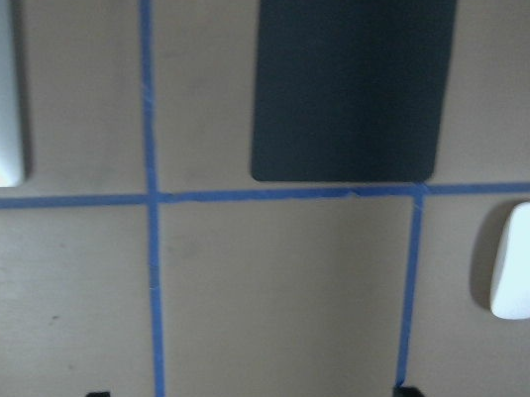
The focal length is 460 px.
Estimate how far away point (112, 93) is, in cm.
38.0
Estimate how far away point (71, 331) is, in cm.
43.2
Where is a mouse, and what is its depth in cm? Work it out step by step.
Position in the image: (511, 273)
Endpoints: (510, 213), (510, 319)
Span in pixels = 319 - 213 = 106 px
Physical span ≈ 10.3 cm
Depth = focal length · physical span / span in pixels = 460 · 10.3 / 106 = 44.7 cm
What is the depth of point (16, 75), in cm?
37.0
